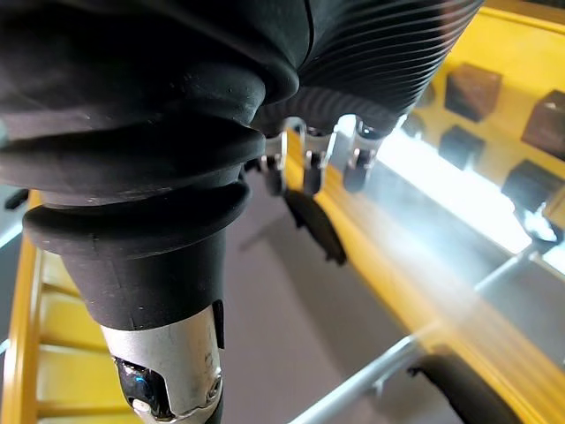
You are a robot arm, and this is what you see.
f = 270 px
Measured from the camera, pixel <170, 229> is 57 mm away.
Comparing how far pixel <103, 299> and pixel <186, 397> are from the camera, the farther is pixel <186, 397>.
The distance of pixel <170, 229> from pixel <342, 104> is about 85 mm.
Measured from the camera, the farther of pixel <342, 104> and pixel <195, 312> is pixel <342, 104>.
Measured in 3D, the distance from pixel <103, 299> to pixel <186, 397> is 46 mm.
